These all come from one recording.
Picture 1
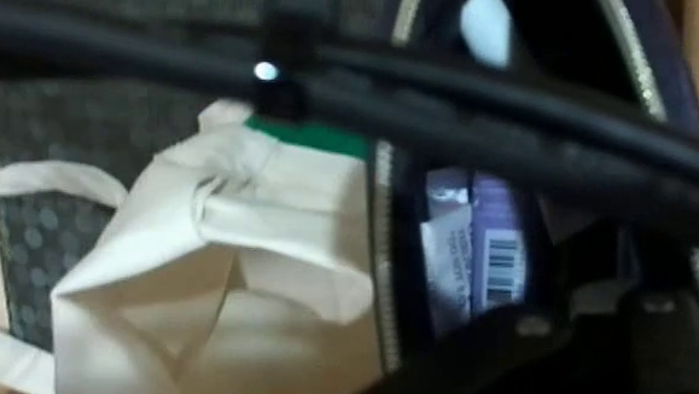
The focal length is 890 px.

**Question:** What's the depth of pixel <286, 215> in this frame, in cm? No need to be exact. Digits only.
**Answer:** 37

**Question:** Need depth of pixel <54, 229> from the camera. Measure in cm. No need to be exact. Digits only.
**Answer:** 64

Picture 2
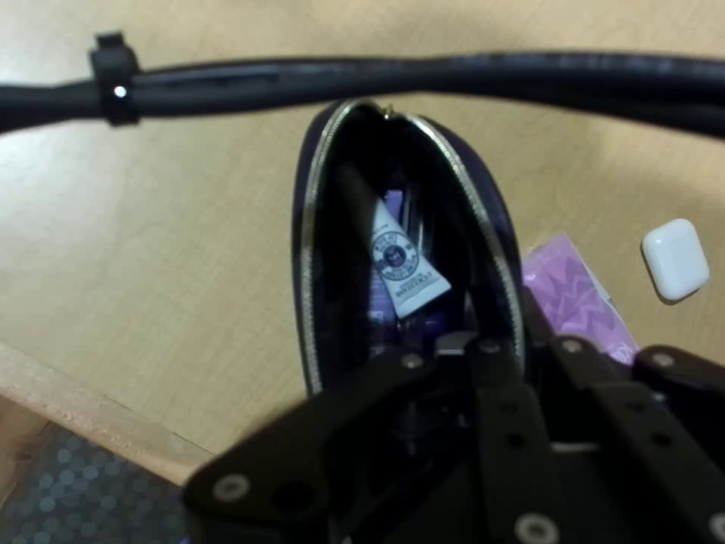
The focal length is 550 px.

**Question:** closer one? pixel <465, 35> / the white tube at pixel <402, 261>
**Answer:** white tube at pixel <402, 261>

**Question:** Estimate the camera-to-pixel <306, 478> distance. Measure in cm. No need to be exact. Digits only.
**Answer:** 9

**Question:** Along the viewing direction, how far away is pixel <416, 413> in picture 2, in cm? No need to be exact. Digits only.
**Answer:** 12

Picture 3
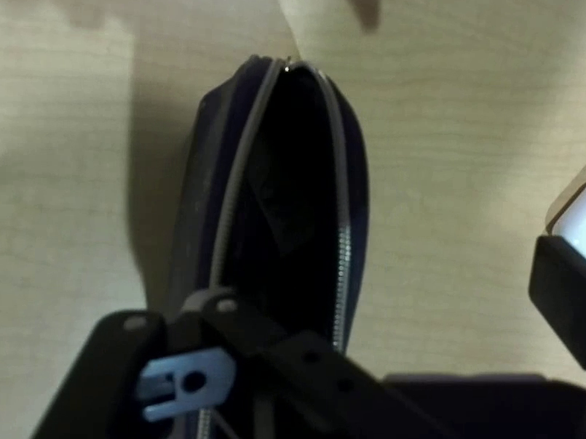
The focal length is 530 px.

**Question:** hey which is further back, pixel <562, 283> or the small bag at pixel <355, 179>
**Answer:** small bag at pixel <355, 179>

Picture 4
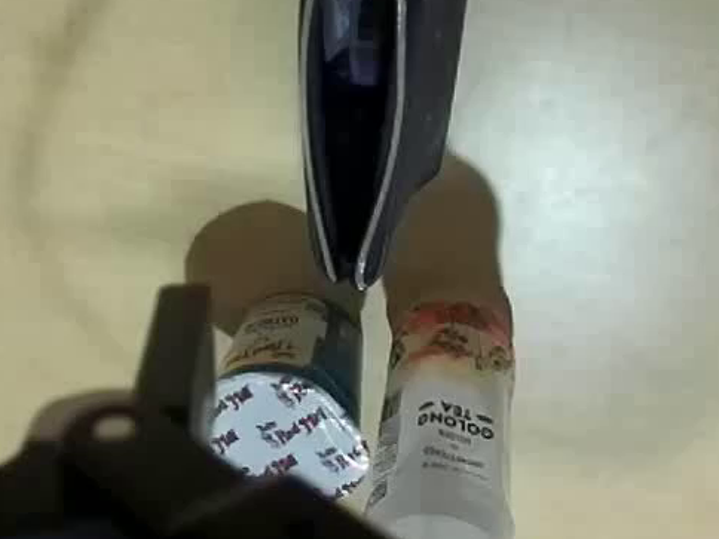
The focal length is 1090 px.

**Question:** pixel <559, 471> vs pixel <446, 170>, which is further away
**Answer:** pixel <559, 471>

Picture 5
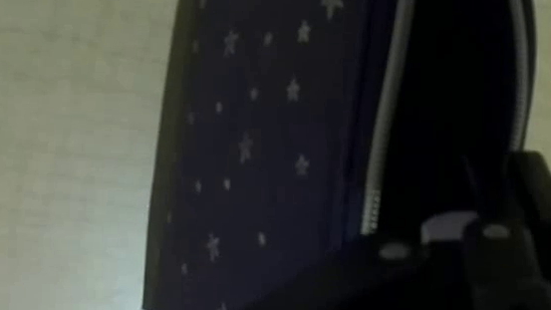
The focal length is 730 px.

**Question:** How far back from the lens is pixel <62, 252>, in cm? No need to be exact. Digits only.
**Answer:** 28

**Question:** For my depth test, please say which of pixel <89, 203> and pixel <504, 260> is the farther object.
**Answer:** pixel <89, 203>

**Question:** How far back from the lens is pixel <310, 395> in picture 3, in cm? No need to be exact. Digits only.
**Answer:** 8

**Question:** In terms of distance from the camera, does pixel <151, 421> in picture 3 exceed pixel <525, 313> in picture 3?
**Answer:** Nope.

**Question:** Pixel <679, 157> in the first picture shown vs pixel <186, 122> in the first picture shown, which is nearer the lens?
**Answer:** pixel <679, 157> in the first picture shown

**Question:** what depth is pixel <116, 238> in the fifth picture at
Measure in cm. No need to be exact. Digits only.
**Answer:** 28

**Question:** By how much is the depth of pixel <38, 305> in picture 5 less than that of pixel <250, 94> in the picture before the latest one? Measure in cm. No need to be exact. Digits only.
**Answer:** 25

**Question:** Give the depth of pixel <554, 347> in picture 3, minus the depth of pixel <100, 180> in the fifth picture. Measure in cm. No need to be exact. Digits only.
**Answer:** 7

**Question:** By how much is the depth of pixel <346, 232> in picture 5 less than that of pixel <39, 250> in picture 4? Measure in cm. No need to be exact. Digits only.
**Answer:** 47

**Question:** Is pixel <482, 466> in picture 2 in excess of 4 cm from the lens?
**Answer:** Yep.

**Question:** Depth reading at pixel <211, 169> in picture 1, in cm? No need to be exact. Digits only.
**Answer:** 39

